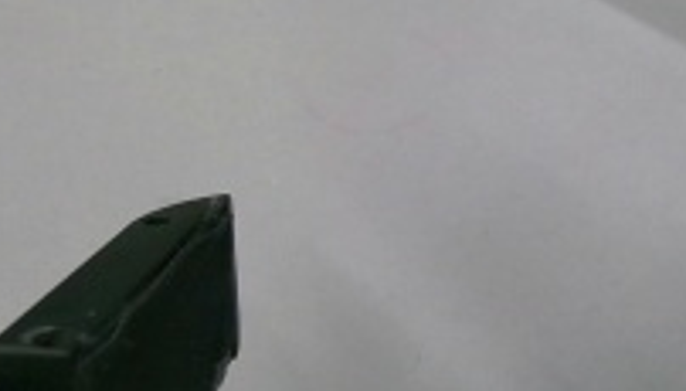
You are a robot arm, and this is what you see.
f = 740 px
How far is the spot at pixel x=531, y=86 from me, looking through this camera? 18.0cm
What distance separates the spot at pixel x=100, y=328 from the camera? 6.7cm
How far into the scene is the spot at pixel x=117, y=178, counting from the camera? 18.3cm
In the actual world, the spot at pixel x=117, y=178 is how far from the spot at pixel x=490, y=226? 8.9cm
